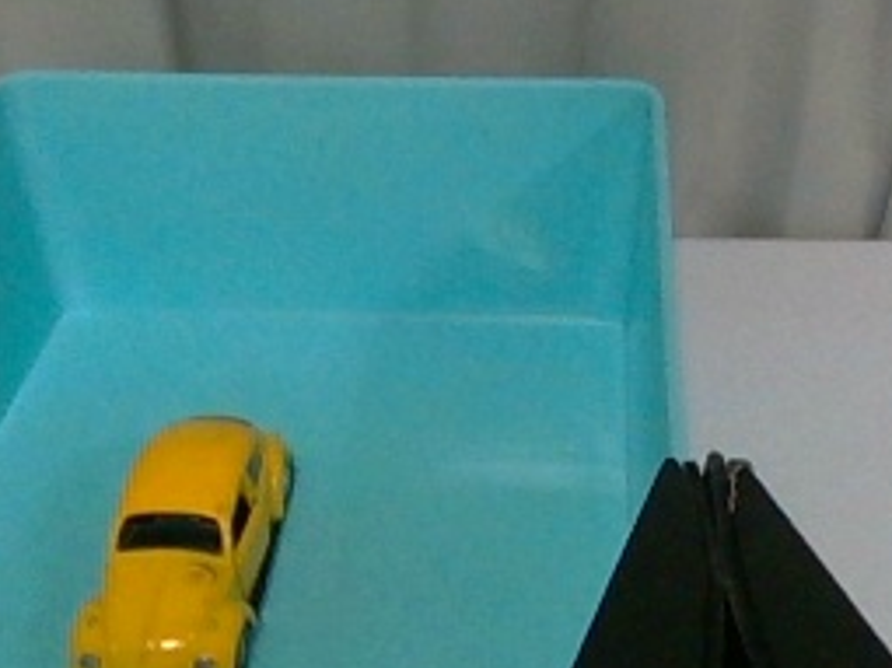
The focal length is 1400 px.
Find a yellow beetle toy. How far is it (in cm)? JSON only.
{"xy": [183, 557], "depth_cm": 38.8}
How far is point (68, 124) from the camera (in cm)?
50.4
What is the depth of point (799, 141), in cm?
57.2
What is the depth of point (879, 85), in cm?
56.0
